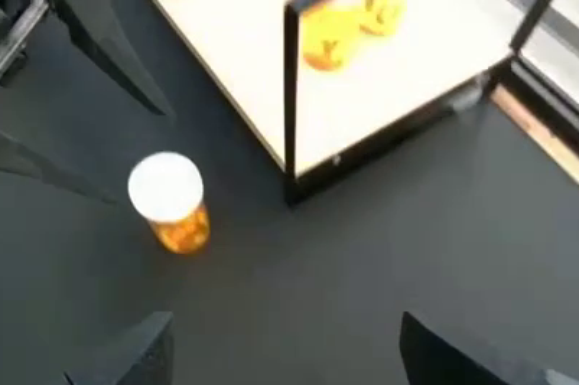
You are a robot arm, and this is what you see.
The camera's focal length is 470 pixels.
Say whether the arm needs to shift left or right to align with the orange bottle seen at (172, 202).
It's left for the orange bottle seen at (172, 202).
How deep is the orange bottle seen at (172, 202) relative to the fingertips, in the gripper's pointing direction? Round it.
That'd be 19 centimeters.
